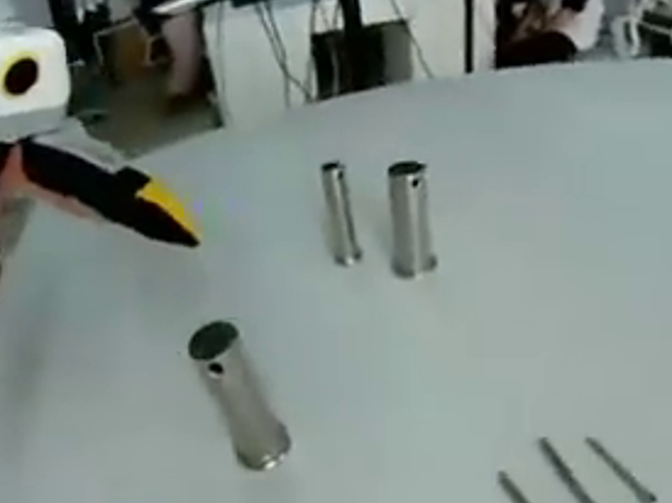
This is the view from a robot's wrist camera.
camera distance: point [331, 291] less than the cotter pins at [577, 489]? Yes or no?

No.

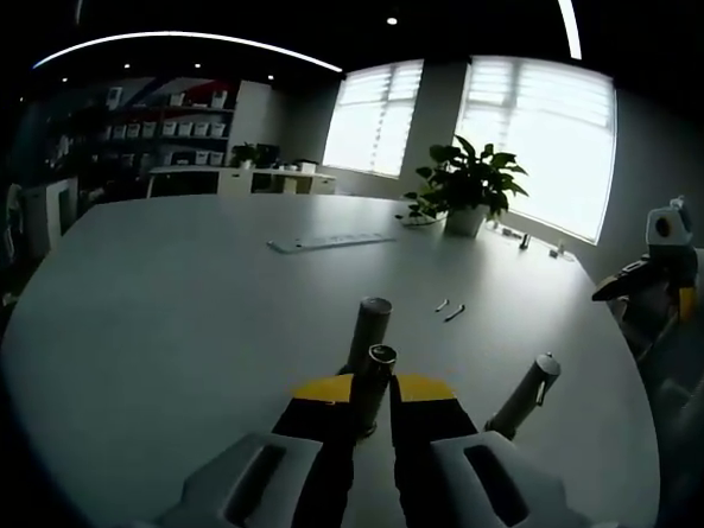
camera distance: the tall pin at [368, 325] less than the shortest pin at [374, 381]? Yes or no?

No.

